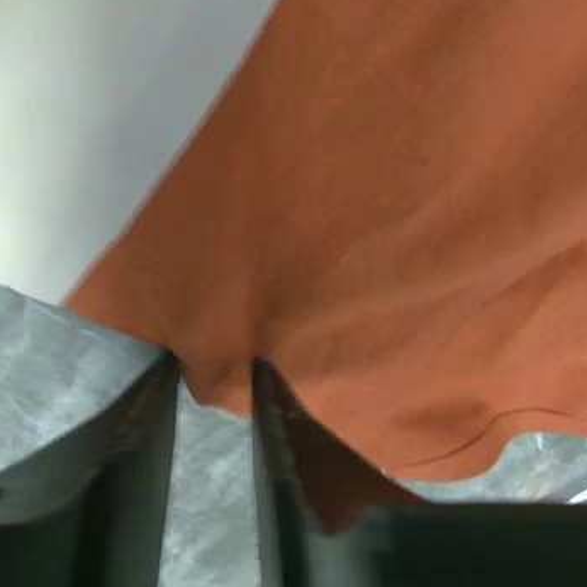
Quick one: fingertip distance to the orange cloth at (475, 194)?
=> 67 millimetres.
